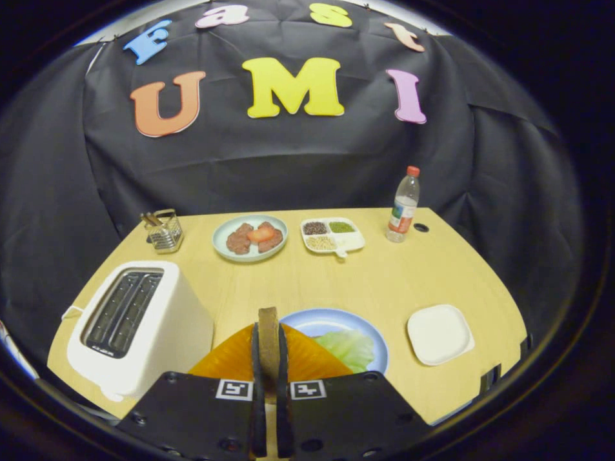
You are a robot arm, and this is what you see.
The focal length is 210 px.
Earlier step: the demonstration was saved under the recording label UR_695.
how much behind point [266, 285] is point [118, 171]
154 mm.
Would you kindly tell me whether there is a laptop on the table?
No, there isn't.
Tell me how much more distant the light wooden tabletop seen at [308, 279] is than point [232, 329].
125 mm.
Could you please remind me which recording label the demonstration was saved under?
The demonstration was saved under the label UR_695.
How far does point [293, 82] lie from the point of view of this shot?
577 mm.
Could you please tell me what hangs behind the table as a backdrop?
Black fabric
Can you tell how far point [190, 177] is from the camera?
691 mm.
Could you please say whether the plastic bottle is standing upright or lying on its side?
Standing upright
